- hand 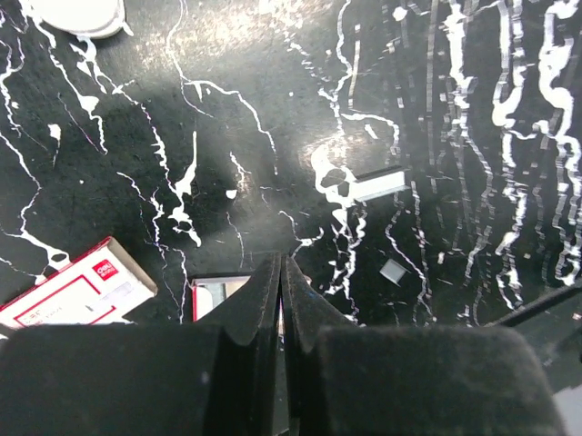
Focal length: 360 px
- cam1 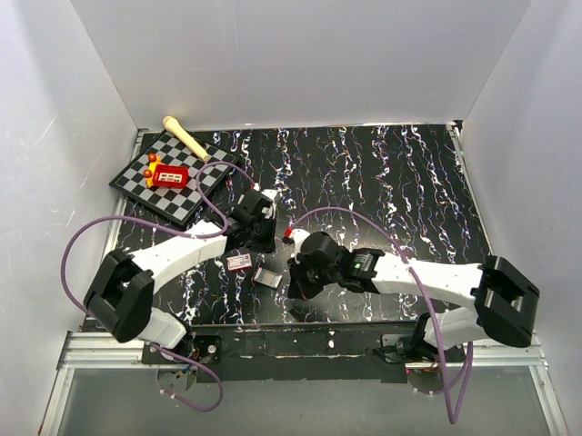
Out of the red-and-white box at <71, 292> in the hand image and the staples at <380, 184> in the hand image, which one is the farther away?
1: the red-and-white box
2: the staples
2: the staples

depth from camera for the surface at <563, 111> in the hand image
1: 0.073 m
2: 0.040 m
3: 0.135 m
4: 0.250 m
4: 0.250 m

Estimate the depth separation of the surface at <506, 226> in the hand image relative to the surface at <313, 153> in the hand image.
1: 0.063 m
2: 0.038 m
1: 0.063 m

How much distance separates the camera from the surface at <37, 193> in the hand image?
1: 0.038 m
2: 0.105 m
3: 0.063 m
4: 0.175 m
4: 0.175 m

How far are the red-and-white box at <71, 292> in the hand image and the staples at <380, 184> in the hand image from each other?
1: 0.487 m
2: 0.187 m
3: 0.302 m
2: 0.187 m

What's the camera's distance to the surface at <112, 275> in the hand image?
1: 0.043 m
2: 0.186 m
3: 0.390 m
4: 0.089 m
2: 0.186 m

